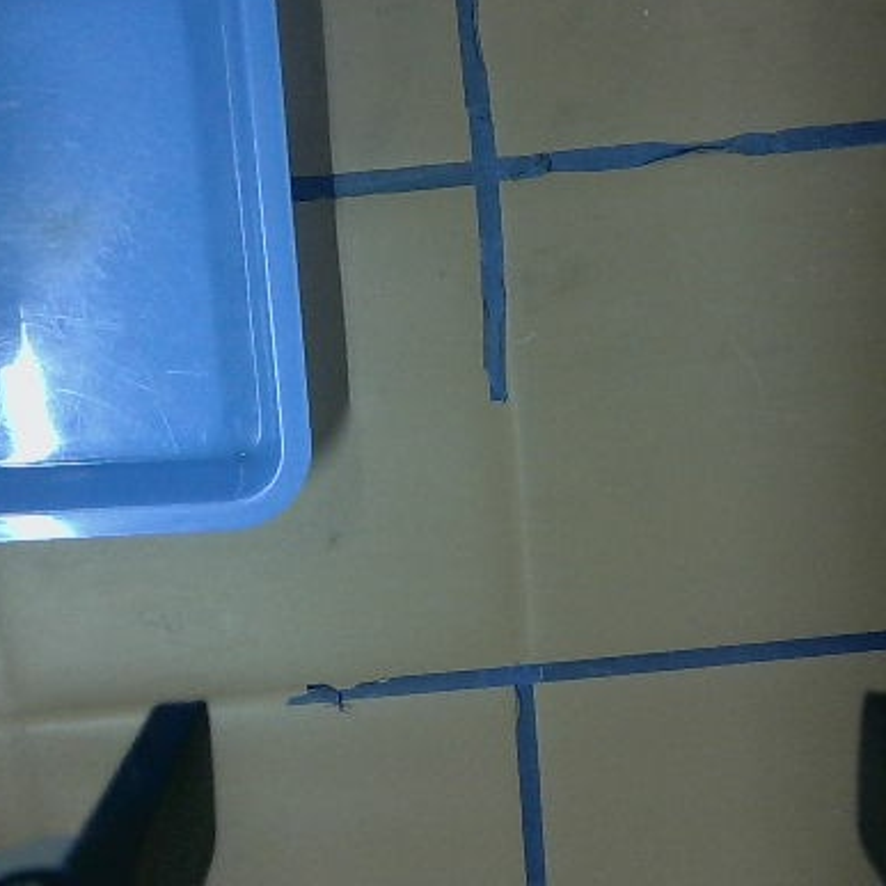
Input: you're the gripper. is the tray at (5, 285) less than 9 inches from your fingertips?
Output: No.
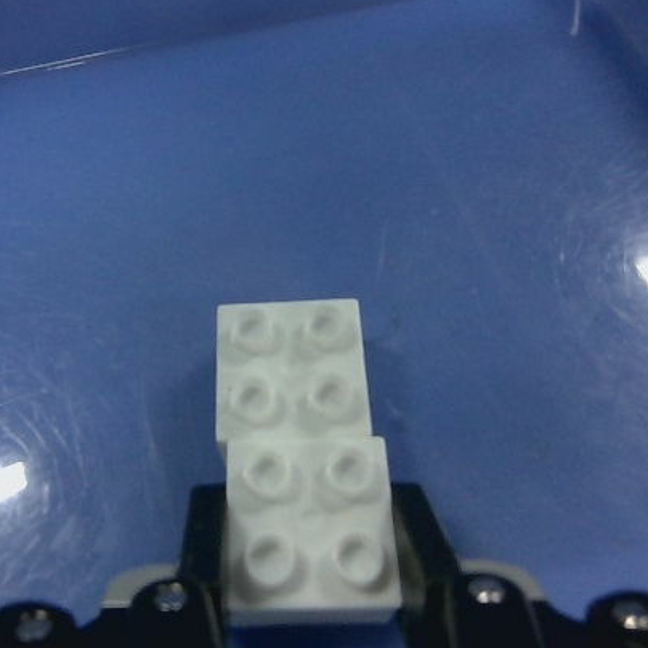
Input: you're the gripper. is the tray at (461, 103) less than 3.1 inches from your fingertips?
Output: No.
